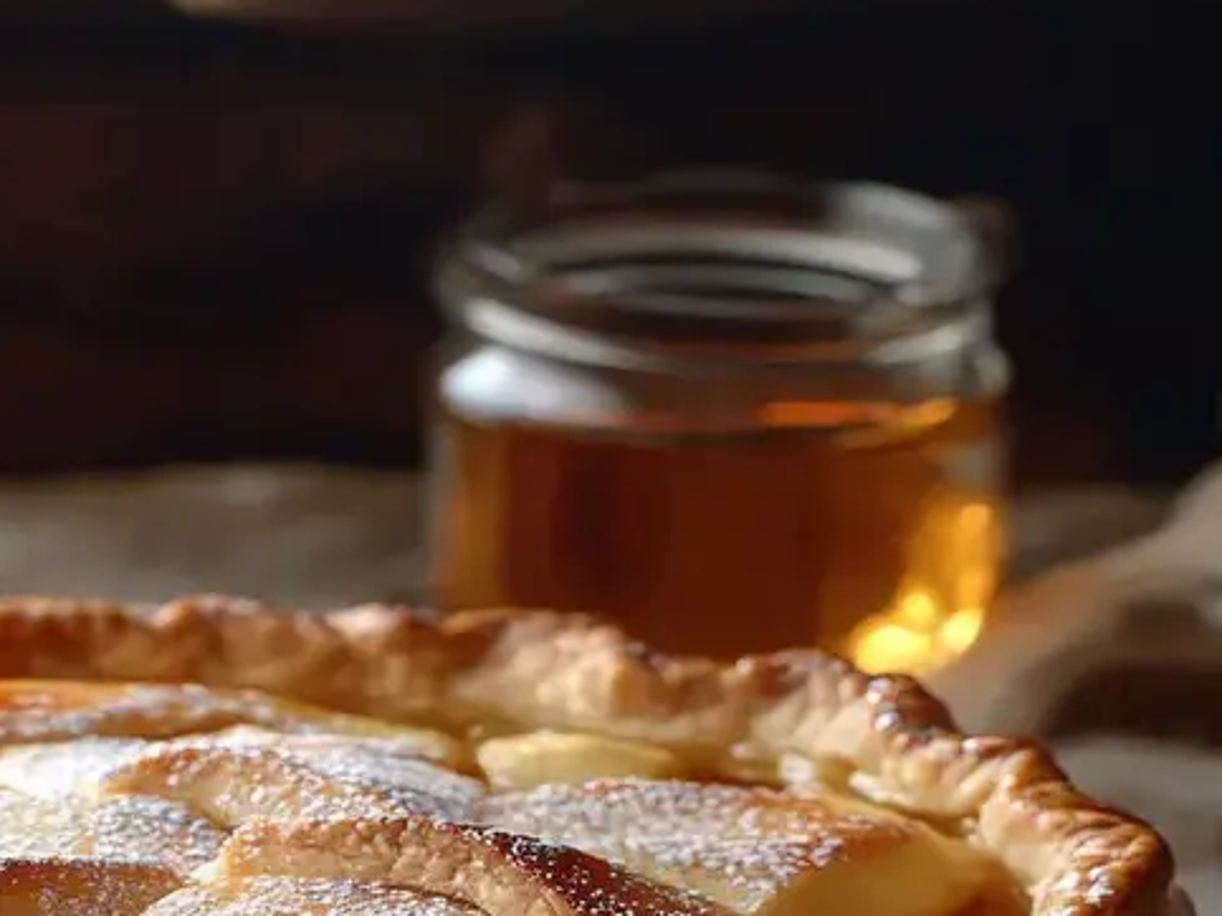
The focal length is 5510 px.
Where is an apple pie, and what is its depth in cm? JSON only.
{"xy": [221, 902], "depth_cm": 66.6}
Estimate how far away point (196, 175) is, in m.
1.169
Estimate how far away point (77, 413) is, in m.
1.209
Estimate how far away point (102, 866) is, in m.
0.671
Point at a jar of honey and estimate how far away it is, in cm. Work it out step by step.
Position in the image: (727, 416)
Opposite edges: (436, 380), (1000, 446)
Size in the image = √((1000 - 436)² + (446 - 380)²) = 568 px
Physical size ≈ 9.2 cm
Depth = focal length · physical size / size in the image = 5510 · 9.2 / 568 = 89.2 cm
